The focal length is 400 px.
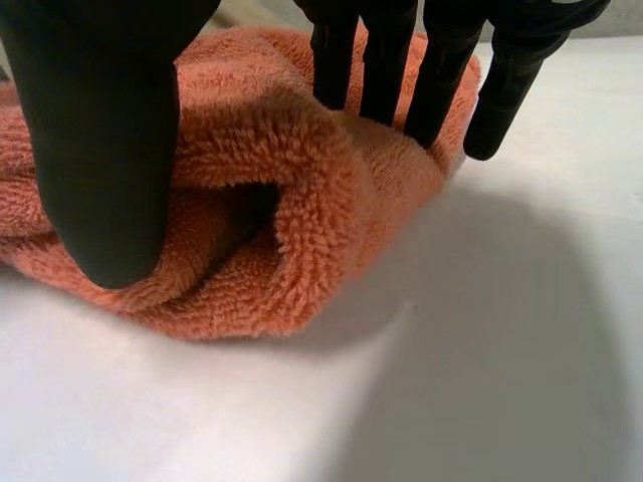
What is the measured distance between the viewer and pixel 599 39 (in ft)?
1.71
